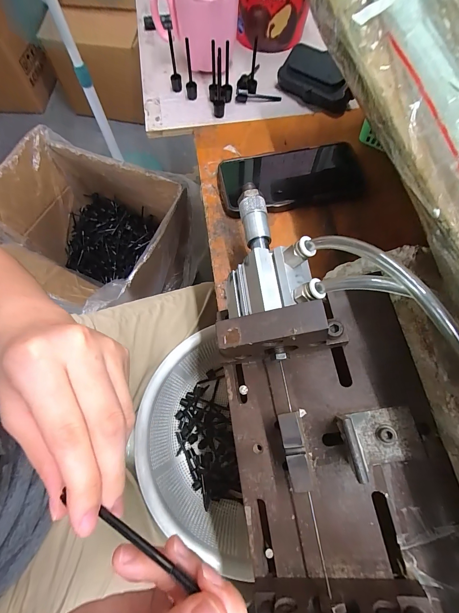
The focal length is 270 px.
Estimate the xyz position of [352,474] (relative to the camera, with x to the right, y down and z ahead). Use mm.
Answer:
(88, 123, 191)

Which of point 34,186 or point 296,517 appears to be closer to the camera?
point 296,517

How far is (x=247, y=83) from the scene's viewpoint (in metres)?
0.40

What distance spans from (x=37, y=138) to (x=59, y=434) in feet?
3.08

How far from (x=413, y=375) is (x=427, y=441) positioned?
46 mm

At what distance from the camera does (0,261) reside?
0.27 metres

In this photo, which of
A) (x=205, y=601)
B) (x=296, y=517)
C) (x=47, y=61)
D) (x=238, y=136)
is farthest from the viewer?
(x=47, y=61)

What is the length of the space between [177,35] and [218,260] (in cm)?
39.7

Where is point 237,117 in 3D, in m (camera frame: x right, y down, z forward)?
(0.009, -0.258, 0.399)

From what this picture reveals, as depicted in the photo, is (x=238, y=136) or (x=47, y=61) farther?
(x=47, y=61)

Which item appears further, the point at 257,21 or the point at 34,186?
the point at 34,186

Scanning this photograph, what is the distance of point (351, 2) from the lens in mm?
225

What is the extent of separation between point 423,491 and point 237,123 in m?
0.44

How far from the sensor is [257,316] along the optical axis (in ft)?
0.59

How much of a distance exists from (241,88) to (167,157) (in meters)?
1.11

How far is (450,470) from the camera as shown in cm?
17.7

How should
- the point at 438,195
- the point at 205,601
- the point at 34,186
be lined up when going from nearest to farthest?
the point at 205,601 → the point at 438,195 → the point at 34,186

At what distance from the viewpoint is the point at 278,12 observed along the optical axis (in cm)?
39.5

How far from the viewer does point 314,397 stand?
21.5cm

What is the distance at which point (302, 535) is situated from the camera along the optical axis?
18.7cm

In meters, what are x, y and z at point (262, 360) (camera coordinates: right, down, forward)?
(0.029, 0.050, 0.237)

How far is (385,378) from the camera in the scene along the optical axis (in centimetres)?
20.8

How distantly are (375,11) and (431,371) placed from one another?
267 millimetres
